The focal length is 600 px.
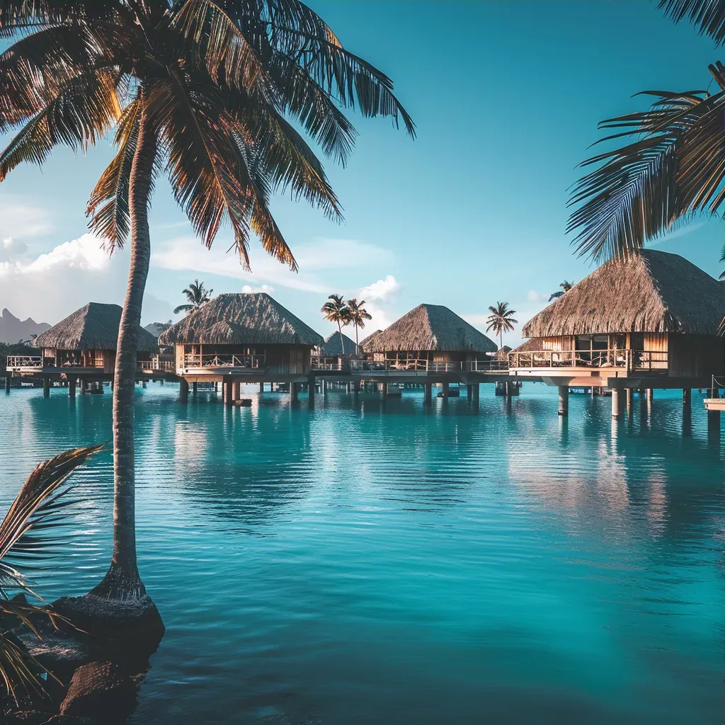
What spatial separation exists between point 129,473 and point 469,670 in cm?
406

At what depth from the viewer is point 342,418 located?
33250mm

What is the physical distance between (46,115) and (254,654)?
6.39 meters

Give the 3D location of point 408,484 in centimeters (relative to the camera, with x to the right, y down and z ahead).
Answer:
(115, 307, 1497)

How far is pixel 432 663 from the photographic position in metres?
5.91

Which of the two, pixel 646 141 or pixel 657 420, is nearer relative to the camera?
pixel 646 141

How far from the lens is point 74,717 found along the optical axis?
15.4 feet

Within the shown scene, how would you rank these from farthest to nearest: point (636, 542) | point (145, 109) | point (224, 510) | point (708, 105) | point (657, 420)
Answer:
1. point (657, 420)
2. point (224, 510)
3. point (636, 542)
4. point (145, 109)
5. point (708, 105)

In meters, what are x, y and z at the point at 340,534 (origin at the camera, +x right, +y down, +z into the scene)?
(-0.39, 3.03, 10.47)

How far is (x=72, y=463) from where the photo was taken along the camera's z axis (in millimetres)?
3914

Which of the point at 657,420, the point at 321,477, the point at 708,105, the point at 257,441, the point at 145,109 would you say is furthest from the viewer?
the point at 657,420

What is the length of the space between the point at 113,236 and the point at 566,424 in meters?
26.1

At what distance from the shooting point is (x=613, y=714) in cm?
508

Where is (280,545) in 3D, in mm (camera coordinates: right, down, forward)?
(-1346, 3013, 9820)

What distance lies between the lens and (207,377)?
118ft

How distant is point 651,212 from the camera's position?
4.41 metres

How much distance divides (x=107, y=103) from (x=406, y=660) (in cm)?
712

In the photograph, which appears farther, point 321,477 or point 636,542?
point 321,477

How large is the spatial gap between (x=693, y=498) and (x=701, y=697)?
355 inches

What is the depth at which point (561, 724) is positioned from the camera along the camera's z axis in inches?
193

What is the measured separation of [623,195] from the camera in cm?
442

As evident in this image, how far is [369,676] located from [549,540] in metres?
5.31

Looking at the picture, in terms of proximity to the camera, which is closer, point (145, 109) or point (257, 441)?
point (145, 109)
